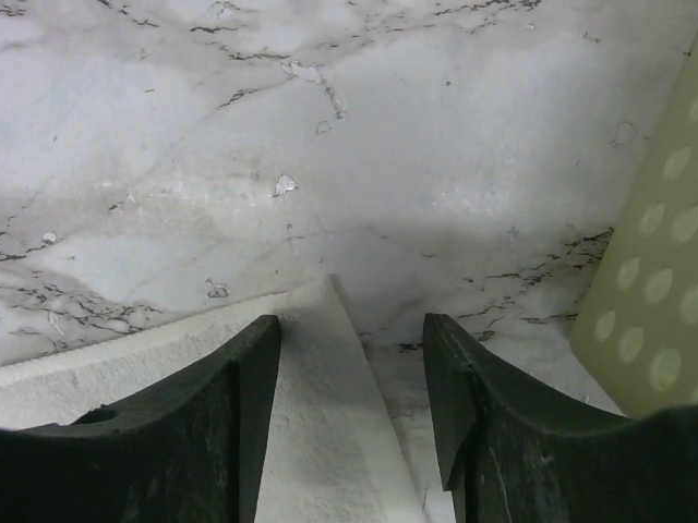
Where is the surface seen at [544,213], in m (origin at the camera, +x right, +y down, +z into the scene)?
(0.060, -0.015, 0.141)

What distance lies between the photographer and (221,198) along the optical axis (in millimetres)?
150

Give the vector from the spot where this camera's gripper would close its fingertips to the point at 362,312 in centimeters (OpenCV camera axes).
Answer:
(0.3, -0.3, 0.3)

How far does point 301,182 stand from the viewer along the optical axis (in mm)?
147

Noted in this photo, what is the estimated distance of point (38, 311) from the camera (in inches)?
6.41

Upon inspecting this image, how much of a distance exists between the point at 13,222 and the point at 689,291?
0.190 m

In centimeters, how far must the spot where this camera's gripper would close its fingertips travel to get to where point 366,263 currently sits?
1.9

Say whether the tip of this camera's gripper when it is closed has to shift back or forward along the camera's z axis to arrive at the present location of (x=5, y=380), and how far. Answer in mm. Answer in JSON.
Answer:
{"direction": "forward", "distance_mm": 20}

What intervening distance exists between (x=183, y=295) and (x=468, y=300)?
0.092 metres

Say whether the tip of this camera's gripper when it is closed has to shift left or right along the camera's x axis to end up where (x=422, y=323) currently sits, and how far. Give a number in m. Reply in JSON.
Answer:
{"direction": "right", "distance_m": 0.022}

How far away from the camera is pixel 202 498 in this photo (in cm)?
7.8

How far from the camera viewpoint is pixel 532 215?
0.464 feet

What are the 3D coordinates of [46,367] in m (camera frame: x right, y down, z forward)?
(-0.104, 0.037, 0.166)

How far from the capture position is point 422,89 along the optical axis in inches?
5.44

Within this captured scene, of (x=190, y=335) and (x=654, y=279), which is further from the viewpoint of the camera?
(x=190, y=335)

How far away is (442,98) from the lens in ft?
0.453

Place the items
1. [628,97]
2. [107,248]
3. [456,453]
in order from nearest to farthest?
1. [456,453]
2. [628,97]
3. [107,248]

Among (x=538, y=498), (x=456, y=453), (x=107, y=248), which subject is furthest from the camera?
(x=107, y=248)

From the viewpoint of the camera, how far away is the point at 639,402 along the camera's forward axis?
94 mm

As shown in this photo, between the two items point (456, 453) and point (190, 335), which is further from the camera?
point (190, 335)

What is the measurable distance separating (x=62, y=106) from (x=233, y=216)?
6.2 centimetres

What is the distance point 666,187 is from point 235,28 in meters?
0.126

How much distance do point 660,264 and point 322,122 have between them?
0.098 meters

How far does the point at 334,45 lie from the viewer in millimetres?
139

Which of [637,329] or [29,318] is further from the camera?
[29,318]

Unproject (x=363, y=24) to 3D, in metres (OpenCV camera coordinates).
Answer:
(0.004, -0.069, 0.137)

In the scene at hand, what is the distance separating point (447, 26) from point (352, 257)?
0.073 meters
